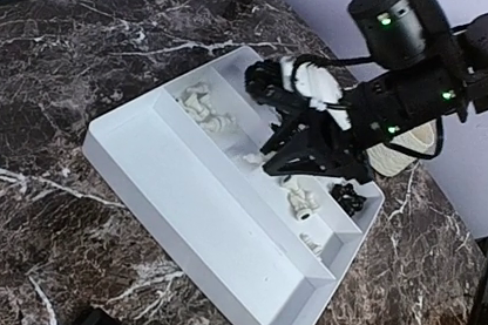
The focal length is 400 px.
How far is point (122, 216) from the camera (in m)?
0.35
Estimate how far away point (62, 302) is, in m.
0.28
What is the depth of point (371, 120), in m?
0.33
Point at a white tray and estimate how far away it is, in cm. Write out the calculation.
Position in the image: (222, 218)
Edge pixels: (155, 90), (335, 289)
Span in pixels = √((335 - 155)² + (289 - 90)²) = 268 px
Actual span ≈ 26.9 cm
Distance from the camera = focal length × actual span / span in pixels = 400 × 26.9 / 268 = 40.1 cm
